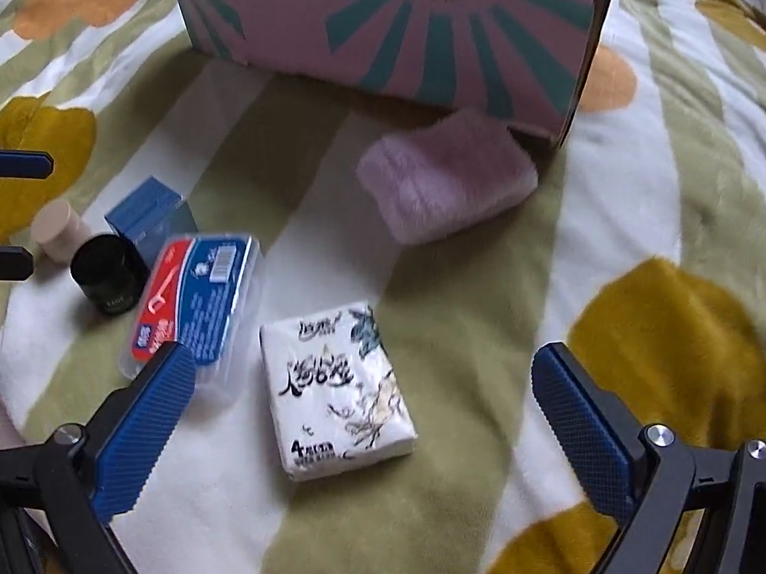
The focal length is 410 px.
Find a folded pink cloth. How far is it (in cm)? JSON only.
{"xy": [446, 173], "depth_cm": 17.7}
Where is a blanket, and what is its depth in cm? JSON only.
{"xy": [660, 176], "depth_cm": 18.4}
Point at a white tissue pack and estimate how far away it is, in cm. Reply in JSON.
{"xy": [336, 388], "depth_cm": 13.6}
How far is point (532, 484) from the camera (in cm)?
12.1
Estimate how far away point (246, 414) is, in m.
0.15
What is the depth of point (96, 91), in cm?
31.1
